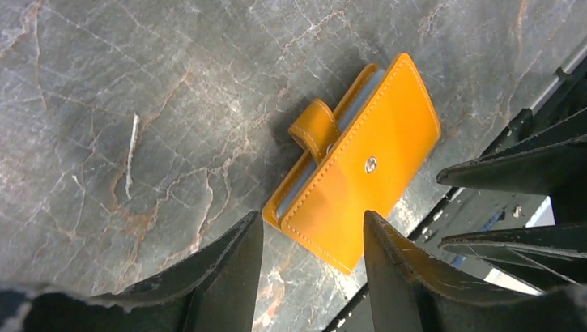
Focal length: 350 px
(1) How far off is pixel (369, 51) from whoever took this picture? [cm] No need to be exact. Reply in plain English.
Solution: The depth is 19 centimeters.
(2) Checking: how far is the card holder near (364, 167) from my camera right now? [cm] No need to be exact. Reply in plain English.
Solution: The card holder near (364, 167) sits about 17 centimeters away.
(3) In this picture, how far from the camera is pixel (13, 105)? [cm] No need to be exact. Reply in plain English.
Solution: It's roughly 12 centimeters from the lens.
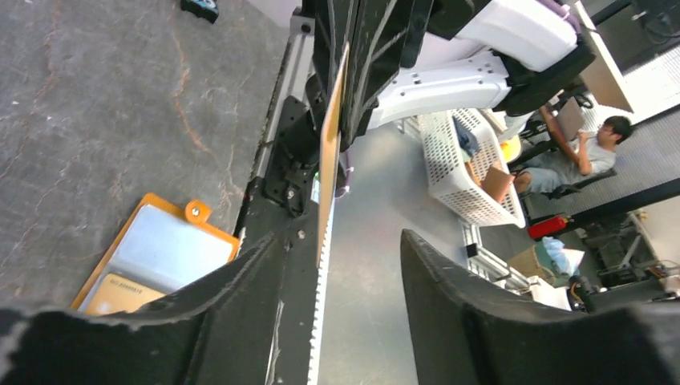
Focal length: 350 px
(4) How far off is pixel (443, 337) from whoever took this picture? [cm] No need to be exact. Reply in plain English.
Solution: The depth is 9 centimeters.
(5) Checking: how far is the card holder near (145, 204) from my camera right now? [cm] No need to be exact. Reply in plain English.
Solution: The card holder near (145, 204) sits about 32 centimeters away.
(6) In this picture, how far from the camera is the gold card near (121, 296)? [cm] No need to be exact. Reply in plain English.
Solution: It's roughly 28 centimeters from the lens.
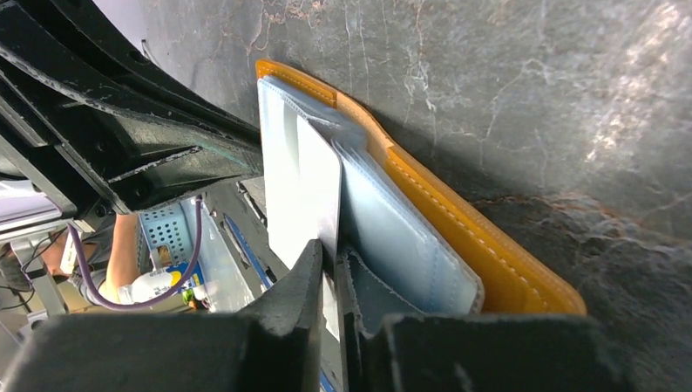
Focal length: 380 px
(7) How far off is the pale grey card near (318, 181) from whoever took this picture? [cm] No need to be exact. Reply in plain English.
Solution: The depth is 14 centimeters.
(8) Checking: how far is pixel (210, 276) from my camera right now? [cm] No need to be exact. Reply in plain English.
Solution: Pixel (210, 276) sits about 66 centimeters away.
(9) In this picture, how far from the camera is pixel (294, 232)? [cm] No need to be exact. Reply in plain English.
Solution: It's roughly 18 centimeters from the lens.
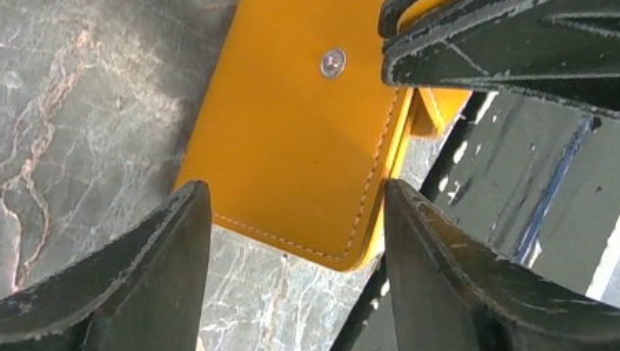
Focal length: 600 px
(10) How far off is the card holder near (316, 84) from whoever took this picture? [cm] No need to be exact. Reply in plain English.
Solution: The depth is 17 centimeters.
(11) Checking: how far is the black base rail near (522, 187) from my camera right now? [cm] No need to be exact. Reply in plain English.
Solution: The black base rail near (522, 187) sits about 29 centimeters away.
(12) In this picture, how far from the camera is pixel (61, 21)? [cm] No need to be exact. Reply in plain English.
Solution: It's roughly 18 centimeters from the lens.
